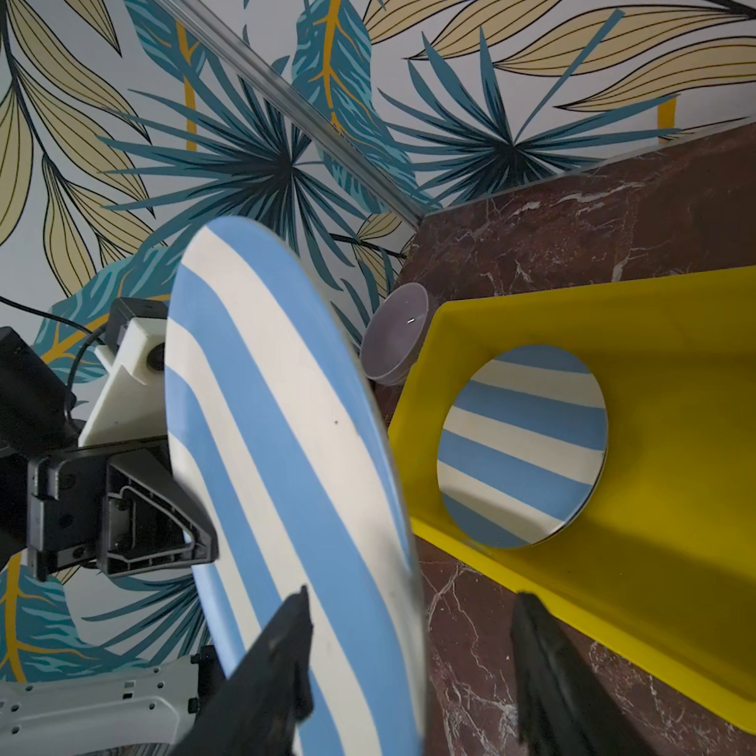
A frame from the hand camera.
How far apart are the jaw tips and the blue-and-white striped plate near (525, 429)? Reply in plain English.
From the end effector fingertips to the blue-and-white striped plate near (525, 429) it is 36.3 centimetres.
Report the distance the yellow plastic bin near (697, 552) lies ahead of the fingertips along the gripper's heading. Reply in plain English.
To be level with the yellow plastic bin near (697, 552), the gripper must still advance 16.1 centimetres.
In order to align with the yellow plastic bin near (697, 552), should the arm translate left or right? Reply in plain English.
Aligning the TCP with the yellow plastic bin near (697, 552) requires a shift to the right.
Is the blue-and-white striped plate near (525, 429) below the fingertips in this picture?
No.
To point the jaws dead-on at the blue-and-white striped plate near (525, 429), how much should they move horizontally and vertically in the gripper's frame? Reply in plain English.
To line the gripper up with the blue-and-white striped plate near (525, 429) in its own frame, it should move 12.5 centimetres right and 15.9 centimetres down.
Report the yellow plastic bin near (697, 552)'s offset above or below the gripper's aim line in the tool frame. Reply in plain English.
The TCP, moving up or down in the gripper frame to center on the yellow plastic bin near (697, 552), needs to go 16.8 centimetres down.
